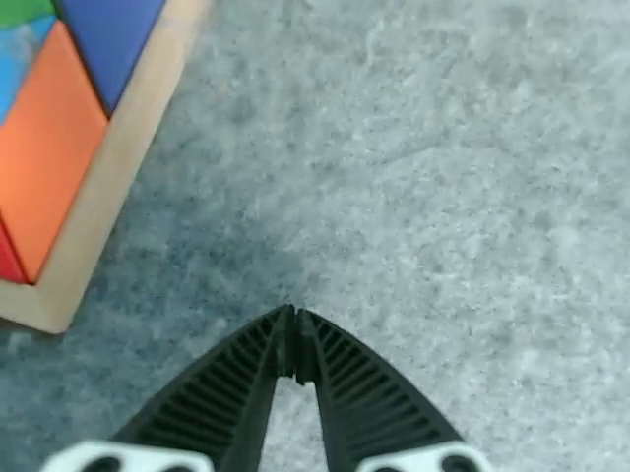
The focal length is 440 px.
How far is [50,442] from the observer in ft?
0.390

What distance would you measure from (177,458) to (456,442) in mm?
48

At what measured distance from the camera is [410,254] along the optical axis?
0.463ft

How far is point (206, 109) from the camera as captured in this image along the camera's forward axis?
0.137m

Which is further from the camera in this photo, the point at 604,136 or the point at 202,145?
the point at 604,136

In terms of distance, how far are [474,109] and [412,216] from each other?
0.044m

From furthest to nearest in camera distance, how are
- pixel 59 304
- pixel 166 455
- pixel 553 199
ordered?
pixel 553 199, pixel 59 304, pixel 166 455

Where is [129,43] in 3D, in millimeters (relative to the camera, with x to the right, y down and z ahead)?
(-58, -57, 131)

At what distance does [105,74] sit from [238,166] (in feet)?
0.147

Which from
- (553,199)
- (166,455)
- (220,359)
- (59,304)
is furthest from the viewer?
(553,199)

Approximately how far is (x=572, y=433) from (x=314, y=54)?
147 millimetres

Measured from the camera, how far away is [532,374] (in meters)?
0.142

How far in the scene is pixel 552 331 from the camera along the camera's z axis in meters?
0.145

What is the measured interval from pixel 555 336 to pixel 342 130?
0.096 meters

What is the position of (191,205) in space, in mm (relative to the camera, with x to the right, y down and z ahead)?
(-41, -9, 133)

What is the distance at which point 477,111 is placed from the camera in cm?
15.1

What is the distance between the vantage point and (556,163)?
15.3cm

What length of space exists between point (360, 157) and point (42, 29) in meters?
0.099

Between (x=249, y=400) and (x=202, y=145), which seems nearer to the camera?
(x=249, y=400)

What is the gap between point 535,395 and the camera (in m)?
0.142

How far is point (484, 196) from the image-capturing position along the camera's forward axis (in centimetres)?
14.7

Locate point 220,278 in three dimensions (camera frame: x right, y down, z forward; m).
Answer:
(-0.032, 0.013, 0.132)

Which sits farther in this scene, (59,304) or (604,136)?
(604,136)
